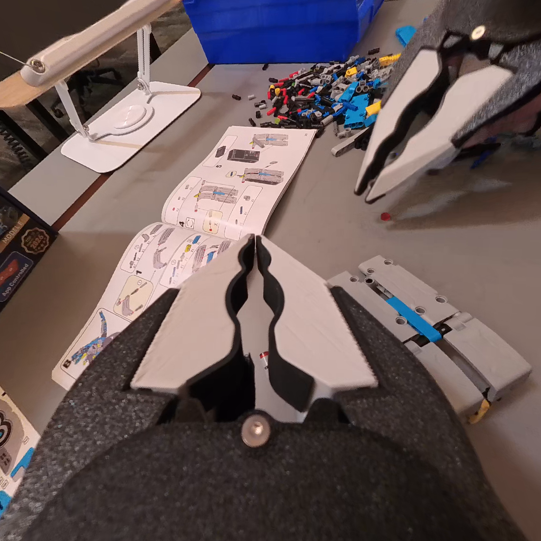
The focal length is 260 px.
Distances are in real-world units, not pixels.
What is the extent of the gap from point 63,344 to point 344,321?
0.28 m

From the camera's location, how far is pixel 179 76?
48.3cm

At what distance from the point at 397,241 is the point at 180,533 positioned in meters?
0.24

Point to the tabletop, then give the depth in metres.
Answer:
(352,230), 0.248 metres

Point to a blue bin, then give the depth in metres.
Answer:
(285, 19), 0.371 metres

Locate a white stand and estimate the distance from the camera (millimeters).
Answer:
(131,120), 415 millimeters

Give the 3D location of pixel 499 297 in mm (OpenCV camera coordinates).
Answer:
(167, 19, 197)

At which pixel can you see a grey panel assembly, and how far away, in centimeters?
(429, 324), 16.7 centimeters

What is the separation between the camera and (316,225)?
0.848ft

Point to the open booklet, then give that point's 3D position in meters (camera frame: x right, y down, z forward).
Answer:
(238, 184), at (-0.036, -0.098, 0.289)

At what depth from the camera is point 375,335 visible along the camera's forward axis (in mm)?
79

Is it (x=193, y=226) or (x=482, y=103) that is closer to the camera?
(x=482, y=103)

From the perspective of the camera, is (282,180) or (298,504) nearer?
(298,504)

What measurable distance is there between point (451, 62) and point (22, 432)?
430 millimetres

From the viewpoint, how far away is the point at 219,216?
10.60 inches

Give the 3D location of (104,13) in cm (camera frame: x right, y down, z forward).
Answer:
(-18.7, -29.0, 27.5)

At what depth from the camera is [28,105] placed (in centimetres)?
139.7

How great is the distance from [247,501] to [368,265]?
7.70 inches

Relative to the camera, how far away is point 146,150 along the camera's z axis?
381 millimetres

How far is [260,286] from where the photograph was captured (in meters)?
0.24

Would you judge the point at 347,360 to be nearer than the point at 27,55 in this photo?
Yes

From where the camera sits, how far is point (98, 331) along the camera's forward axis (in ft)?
0.78
